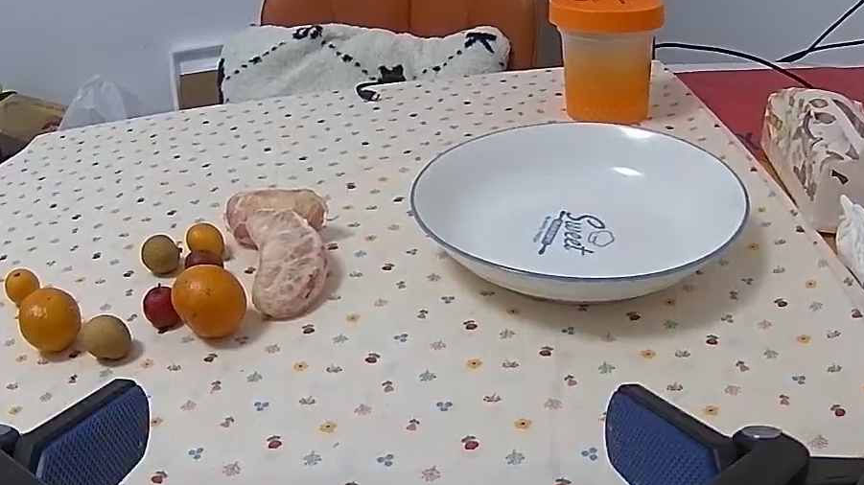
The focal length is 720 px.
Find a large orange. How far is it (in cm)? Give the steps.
Position in the image: (206, 294)
Opposite edges: (185, 270), (234, 329)
Span in pixels = √((234 - 185)² + (329 - 270)²) = 77 px
Physical span ≈ 4.2 cm
Distance = focal length · physical span / span in pixels = 720 · 4.2 / 77 = 39.3 cm
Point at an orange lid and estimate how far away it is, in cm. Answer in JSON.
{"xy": [573, 9], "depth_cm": 55.3}
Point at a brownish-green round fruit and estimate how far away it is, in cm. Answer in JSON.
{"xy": [158, 255], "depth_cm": 45.2}
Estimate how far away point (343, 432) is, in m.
0.32
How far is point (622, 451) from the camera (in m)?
0.12
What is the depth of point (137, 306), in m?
0.43
